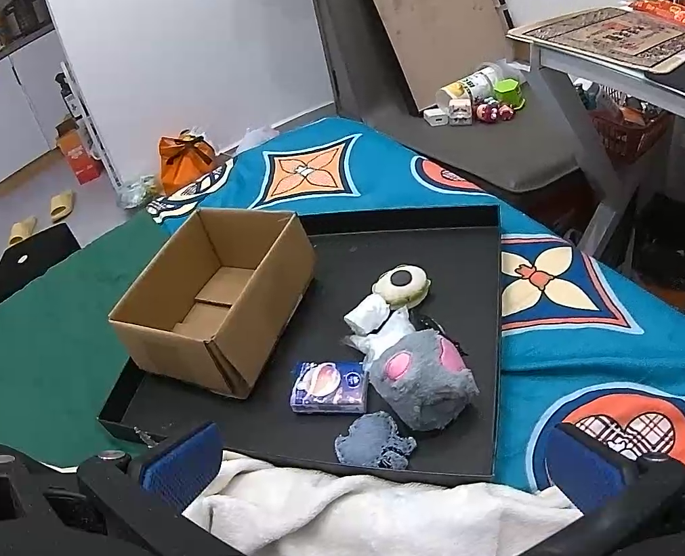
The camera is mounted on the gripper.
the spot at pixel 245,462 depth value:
41.3 cm.
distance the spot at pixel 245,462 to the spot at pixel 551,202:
61.5 cm.
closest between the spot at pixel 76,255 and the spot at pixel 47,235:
The spot at pixel 76,255.
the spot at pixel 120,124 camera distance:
159.7 cm.
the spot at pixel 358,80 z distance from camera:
96.7 cm.
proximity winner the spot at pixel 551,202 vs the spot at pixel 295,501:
The spot at pixel 295,501.
